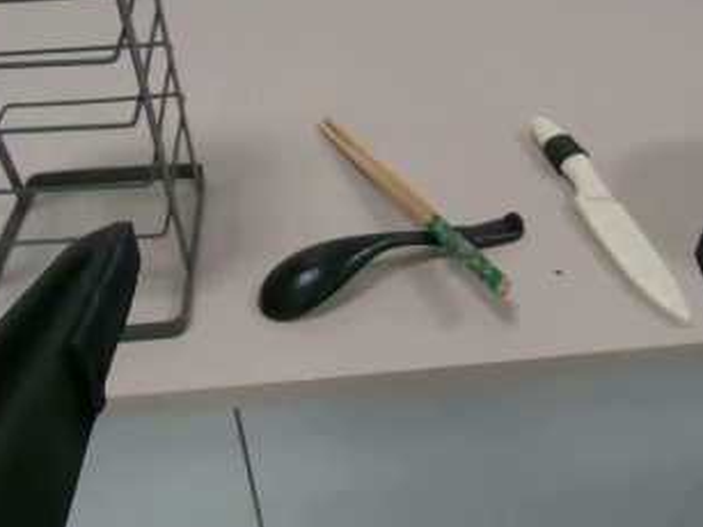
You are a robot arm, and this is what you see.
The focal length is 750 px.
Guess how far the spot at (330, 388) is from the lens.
~38.2 cm.

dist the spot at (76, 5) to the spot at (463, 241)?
~53.1 cm.

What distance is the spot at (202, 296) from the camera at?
~42.7 cm.

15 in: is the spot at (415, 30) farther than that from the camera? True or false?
True.

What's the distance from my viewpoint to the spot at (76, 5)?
~75.1 cm.

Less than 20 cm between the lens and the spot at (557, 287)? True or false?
False.

